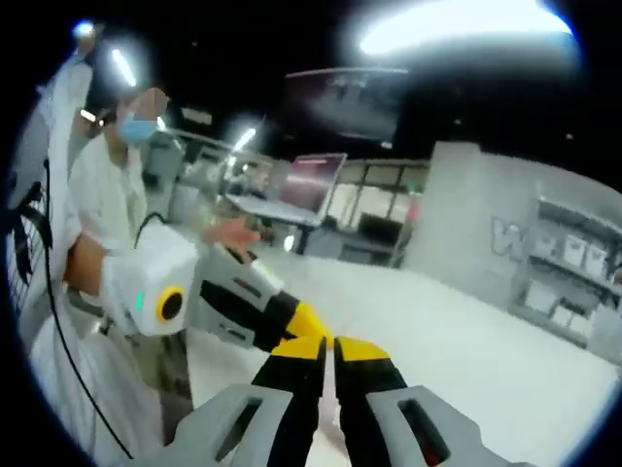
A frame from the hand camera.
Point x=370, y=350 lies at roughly 9.0 cm from the camera.
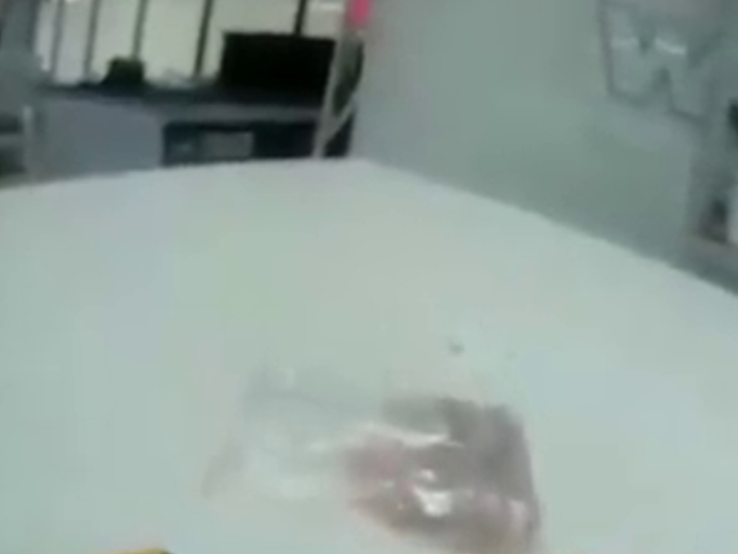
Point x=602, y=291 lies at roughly 54.0 cm from the camera.
